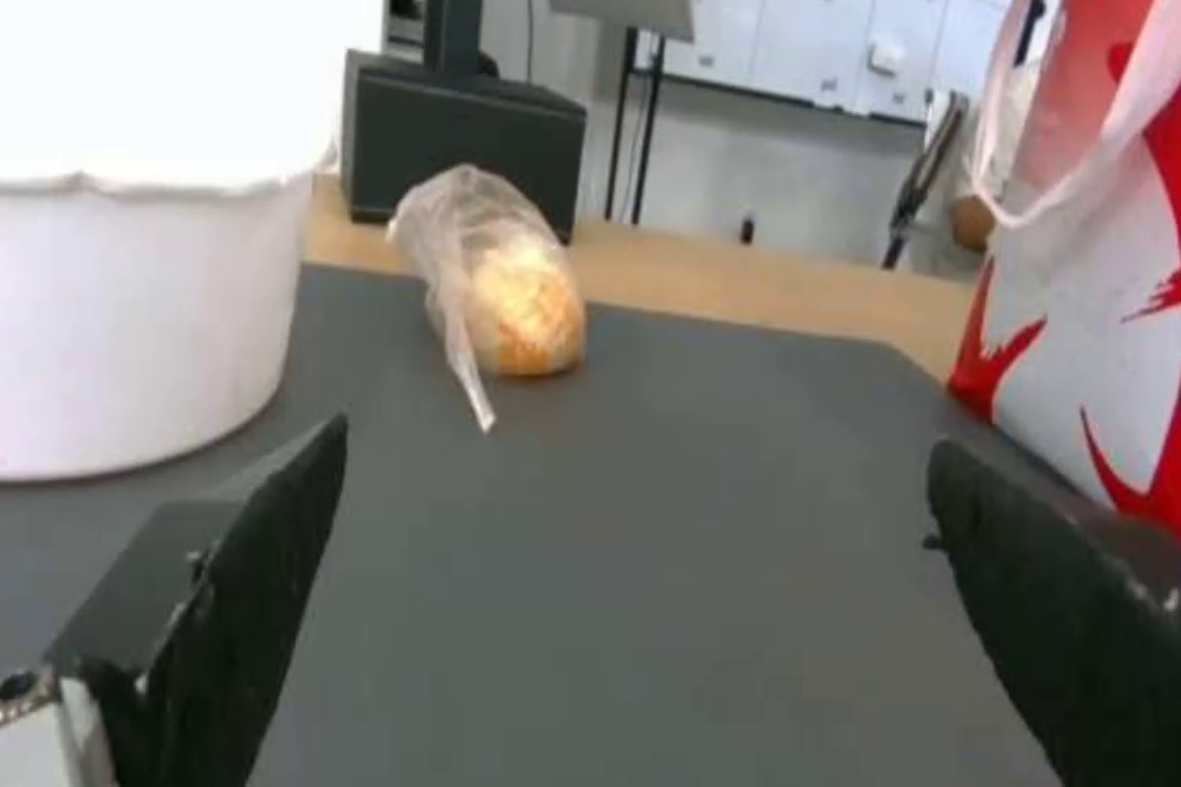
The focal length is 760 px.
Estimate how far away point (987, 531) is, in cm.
11.1
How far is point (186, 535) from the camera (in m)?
0.09
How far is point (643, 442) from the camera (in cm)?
39.8
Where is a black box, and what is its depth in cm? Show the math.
Location: (418, 122)
Endpoints: (342, 135), (580, 158)
Size in pixels = √((580 − 342)² + (158 − 135)²) = 239 px
Actual size ≈ 21.0 cm
Depth = focal length × actual size ÷ size in pixels = 760 × 21.0 ÷ 239 = 66.8 cm
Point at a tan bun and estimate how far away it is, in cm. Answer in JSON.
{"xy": [527, 323], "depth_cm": 41.3}
